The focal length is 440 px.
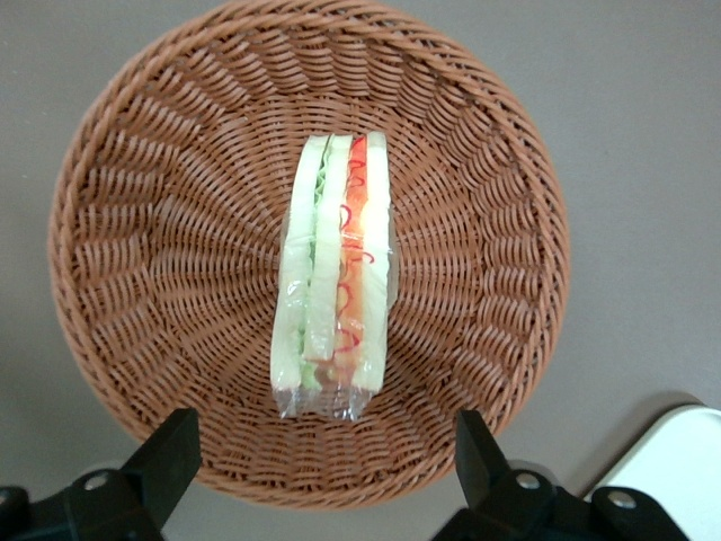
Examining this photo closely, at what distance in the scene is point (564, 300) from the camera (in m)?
0.240

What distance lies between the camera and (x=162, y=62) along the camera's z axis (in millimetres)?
222

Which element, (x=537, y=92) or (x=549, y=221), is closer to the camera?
(x=549, y=221)

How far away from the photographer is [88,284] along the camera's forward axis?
25.6cm

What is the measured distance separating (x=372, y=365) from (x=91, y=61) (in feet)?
0.873

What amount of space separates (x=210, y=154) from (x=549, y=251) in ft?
0.687

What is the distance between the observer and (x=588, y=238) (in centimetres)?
29.4

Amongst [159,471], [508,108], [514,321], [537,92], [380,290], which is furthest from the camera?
[537,92]

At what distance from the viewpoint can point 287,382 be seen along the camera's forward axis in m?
0.172

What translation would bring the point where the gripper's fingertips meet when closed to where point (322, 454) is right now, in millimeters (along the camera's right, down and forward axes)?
(-15, 65, 123)

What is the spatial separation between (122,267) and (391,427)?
0.201 metres

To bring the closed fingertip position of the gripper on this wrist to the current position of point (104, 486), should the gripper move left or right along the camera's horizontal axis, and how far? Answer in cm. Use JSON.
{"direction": "left", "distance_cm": 4.9}

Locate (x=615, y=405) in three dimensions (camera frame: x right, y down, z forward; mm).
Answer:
(182, 93, 314)

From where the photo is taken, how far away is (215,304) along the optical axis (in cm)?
28.9

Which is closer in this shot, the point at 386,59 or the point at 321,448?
the point at 386,59

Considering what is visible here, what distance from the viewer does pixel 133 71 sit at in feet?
0.738

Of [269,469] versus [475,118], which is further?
[269,469]

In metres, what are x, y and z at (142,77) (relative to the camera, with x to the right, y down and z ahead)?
(-0.114, -0.103, 0.223)

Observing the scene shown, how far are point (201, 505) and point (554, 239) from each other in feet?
1.026

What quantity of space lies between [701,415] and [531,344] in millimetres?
174

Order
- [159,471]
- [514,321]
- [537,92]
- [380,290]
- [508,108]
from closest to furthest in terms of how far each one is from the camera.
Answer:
[159,471] → [380,290] → [508,108] → [514,321] → [537,92]

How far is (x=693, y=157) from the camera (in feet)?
0.933

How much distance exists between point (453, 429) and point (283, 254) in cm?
15.1

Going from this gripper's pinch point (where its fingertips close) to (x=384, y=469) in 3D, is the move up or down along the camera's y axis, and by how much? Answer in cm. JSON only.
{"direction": "down", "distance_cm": 6.7}

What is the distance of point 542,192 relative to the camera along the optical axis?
0.747 ft

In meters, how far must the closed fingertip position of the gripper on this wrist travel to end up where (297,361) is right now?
0.026

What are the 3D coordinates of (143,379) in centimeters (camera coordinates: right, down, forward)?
(-13.8, 6.5, 27.3)
